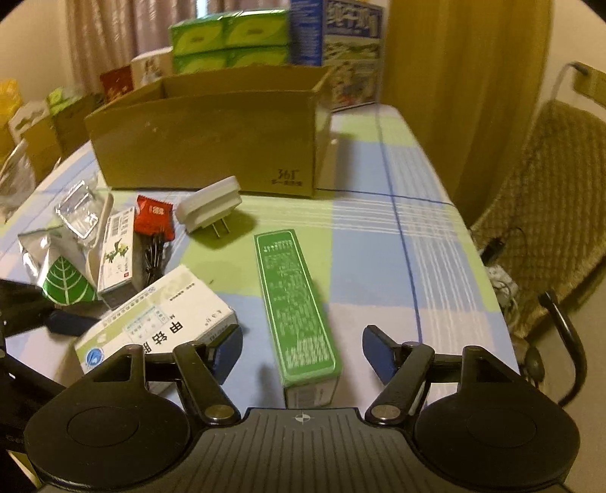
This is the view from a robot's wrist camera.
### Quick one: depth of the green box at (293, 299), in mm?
157

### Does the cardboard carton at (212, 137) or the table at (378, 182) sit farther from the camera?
table

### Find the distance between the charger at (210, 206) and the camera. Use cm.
25.3

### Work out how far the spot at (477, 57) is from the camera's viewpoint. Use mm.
494

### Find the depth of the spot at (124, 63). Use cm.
110.1

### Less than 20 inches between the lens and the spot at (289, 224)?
yes

